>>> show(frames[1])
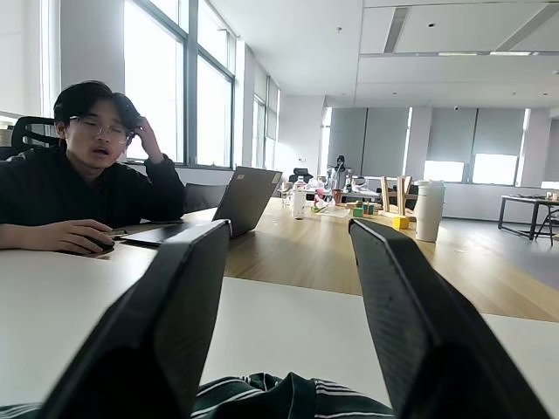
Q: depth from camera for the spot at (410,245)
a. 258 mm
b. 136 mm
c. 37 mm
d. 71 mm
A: d. 71 mm
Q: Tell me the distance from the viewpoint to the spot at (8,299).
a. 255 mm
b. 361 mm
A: b. 361 mm
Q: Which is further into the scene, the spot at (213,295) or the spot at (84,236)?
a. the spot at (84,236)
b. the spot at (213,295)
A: a. the spot at (84,236)
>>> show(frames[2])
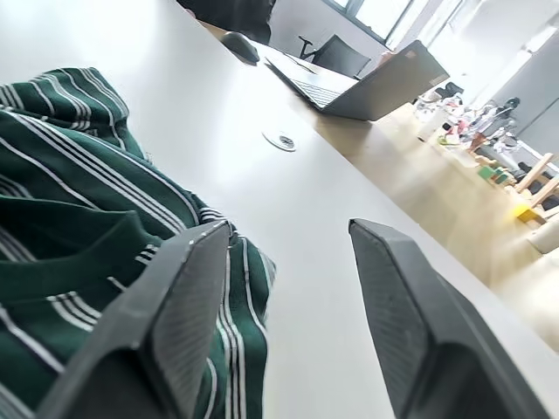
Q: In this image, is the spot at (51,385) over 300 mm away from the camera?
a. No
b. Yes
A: a. No
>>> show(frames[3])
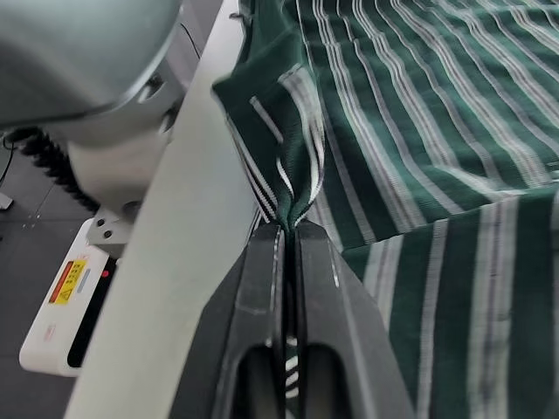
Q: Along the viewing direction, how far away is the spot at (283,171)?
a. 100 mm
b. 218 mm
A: a. 100 mm
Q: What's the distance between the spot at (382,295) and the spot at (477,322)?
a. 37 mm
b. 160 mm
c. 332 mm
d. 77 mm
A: a. 37 mm
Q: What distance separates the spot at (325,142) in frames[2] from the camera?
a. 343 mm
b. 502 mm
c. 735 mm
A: b. 502 mm
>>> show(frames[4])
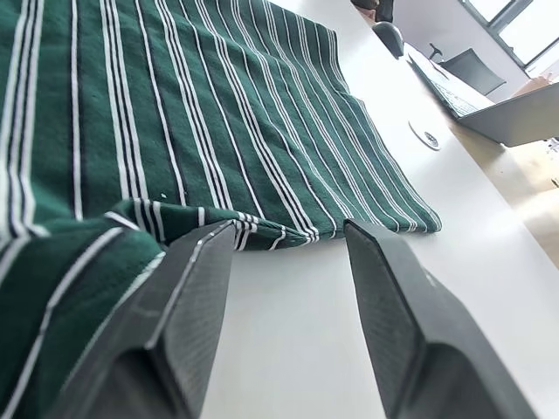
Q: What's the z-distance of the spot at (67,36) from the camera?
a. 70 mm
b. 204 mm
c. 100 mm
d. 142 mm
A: d. 142 mm
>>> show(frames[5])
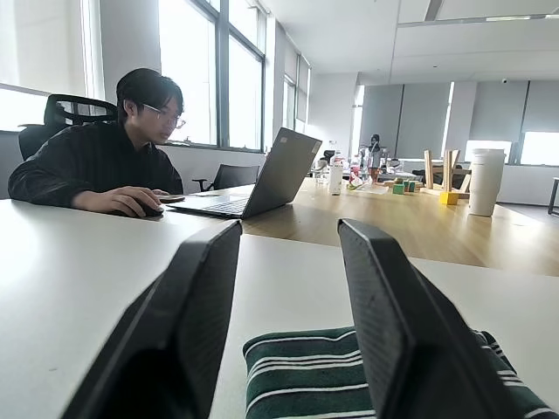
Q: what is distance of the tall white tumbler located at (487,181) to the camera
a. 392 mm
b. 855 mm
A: b. 855 mm
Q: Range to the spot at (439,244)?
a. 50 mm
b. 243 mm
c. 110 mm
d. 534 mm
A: d. 534 mm
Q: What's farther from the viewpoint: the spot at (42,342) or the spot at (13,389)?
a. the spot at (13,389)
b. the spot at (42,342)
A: b. the spot at (42,342)
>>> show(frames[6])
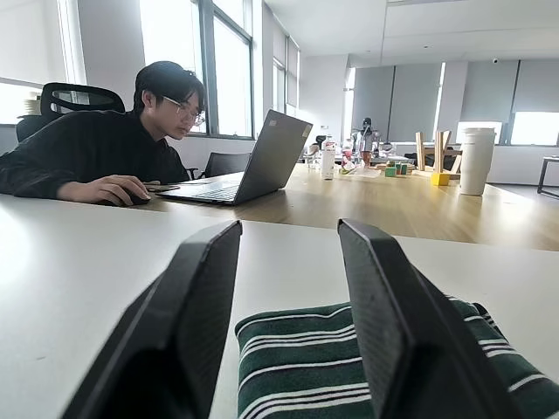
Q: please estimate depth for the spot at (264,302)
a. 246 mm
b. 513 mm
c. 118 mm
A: a. 246 mm
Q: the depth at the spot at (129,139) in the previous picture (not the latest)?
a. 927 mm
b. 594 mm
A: a. 927 mm
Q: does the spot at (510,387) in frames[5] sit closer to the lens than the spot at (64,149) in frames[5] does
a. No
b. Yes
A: b. Yes
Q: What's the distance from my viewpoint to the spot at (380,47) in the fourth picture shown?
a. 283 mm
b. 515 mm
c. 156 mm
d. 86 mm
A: b. 515 mm
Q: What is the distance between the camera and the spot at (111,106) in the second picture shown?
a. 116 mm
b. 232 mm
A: b. 232 mm
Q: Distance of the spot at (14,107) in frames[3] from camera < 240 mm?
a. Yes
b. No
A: a. Yes
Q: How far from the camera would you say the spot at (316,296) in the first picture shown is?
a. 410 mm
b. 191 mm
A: a. 410 mm
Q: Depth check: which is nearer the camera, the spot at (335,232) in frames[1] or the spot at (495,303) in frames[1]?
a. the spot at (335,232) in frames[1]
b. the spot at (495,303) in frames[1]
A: b. the spot at (495,303) in frames[1]
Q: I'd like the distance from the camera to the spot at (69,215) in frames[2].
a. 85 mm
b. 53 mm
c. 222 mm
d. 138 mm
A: d. 138 mm
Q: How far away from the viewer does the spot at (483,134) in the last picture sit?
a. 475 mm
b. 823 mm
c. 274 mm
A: b. 823 mm
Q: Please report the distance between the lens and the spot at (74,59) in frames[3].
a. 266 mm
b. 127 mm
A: b. 127 mm
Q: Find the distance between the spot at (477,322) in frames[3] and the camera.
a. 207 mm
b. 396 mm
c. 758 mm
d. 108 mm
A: d. 108 mm
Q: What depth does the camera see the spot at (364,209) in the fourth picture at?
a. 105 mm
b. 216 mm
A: b. 216 mm
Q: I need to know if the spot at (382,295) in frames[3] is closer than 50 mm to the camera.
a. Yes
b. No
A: b. No
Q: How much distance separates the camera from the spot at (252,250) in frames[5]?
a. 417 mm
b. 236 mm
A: a. 417 mm
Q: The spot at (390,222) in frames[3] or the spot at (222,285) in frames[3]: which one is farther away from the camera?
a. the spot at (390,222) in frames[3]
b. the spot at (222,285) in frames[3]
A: a. the spot at (390,222) in frames[3]
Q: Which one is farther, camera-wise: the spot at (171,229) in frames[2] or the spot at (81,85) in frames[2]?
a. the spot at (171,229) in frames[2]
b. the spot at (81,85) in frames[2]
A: b. the spot at (81,85) in frames[2]
